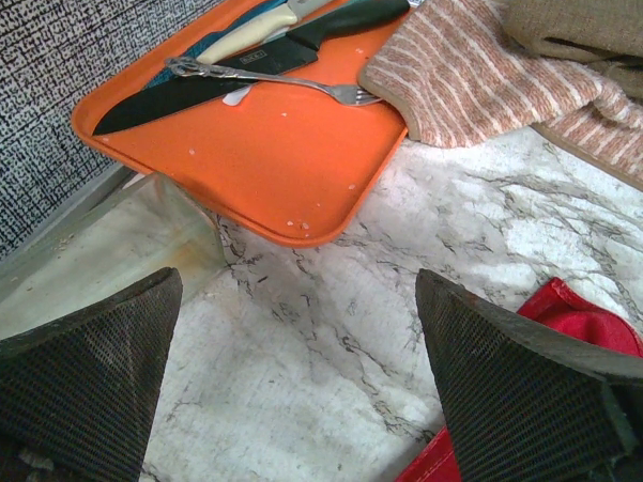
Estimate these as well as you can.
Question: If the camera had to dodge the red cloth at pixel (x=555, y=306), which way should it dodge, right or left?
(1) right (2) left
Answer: 2

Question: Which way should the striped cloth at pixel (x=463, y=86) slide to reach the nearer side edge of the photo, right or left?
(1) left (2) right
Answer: 2

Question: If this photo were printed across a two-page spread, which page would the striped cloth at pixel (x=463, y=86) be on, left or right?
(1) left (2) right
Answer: 2

